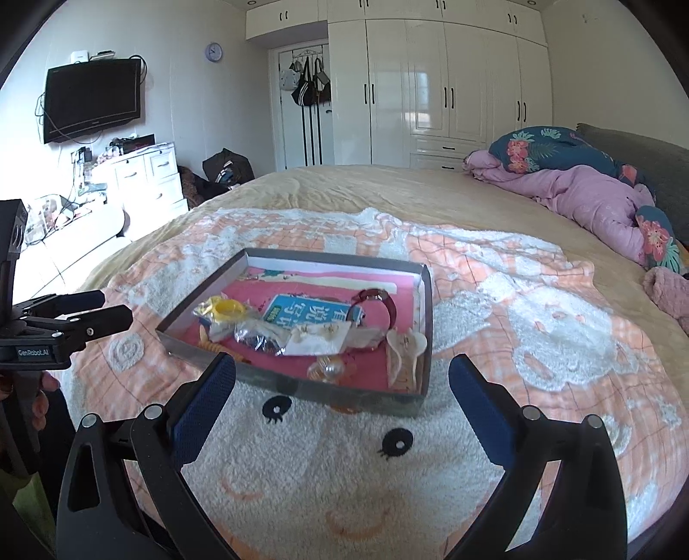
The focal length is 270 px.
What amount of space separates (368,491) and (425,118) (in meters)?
2.802

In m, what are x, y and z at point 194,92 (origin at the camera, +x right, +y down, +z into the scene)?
(-1.294, -1.666, 1.589)

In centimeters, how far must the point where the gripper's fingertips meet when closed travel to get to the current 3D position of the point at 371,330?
13.0

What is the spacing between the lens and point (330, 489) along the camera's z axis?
151 mm

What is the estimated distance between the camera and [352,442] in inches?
7.54

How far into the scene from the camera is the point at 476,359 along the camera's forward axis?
24.9 cm

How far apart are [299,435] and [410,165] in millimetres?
2725

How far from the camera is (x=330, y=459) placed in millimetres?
175

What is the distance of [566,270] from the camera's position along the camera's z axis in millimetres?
372

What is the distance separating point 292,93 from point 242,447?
365.3 centimetres

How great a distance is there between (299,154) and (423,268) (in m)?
3.409

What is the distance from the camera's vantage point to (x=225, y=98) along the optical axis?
1.994m

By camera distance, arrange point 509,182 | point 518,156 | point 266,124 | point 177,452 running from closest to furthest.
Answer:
point 177,452
point 518,156
point 509,182
point 266,124

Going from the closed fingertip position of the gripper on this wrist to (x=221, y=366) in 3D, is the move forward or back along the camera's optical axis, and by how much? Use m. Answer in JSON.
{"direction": "back", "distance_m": 0.036}

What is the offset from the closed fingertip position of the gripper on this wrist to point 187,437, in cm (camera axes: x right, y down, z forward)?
(-4.9, 1.2, -6.8)

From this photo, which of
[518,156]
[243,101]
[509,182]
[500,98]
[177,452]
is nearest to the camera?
[177,452]

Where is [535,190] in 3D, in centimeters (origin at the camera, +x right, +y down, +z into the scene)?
(94.0, -45.3, 97.7)

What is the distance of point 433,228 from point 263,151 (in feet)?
10.195

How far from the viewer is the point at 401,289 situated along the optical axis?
0.383 m

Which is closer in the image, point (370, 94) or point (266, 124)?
point (370, 94)

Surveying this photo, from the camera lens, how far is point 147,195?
1.212m

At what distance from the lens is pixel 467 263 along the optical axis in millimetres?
403

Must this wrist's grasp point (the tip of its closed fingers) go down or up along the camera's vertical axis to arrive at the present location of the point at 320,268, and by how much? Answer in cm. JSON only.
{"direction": "up", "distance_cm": 6.0}

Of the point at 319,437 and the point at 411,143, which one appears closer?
the point at 319,437

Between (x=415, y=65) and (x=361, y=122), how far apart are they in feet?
2.817

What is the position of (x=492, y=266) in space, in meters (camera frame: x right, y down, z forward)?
(0.250, -0.029, 0.389)

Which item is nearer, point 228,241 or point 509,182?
point 228,241
